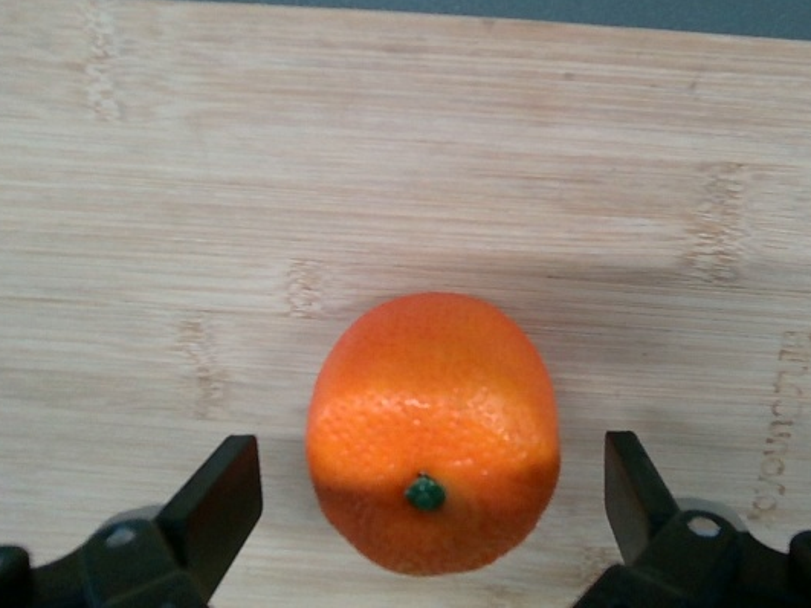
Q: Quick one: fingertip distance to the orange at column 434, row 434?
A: 0.039 m
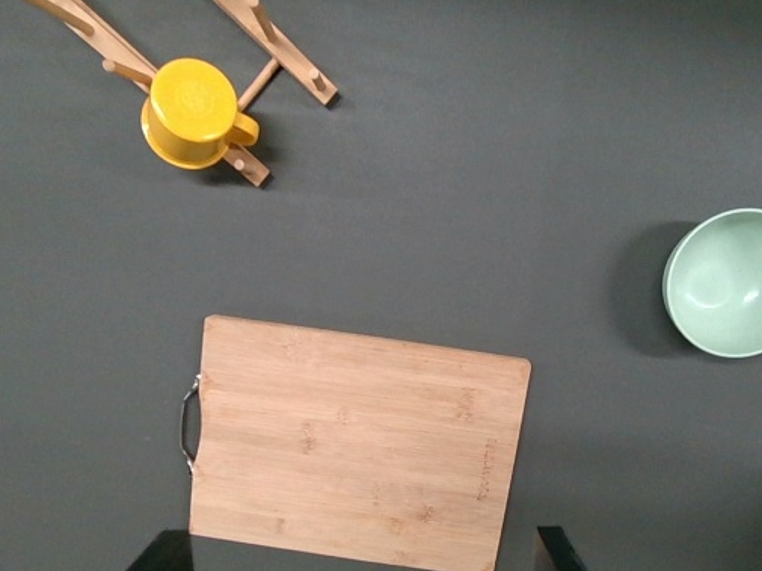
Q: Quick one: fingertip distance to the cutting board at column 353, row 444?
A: 0.444 m
